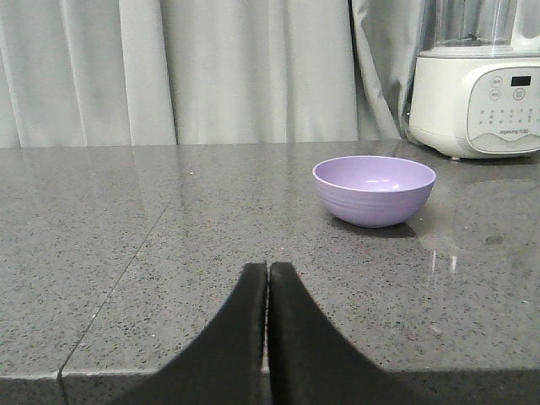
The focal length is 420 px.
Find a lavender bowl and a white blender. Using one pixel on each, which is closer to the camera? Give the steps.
Lavender bowl: pixel (372, 191), depth ≈ 41.8 cm
White blender: pixel (475, 105), depth ≈ 65.0 cm
Depths: 41.8 < 65.0
Closer to the camera: lavender bowl
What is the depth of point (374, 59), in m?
0.84
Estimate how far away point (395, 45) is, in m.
0.85
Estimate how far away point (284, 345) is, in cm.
7.9
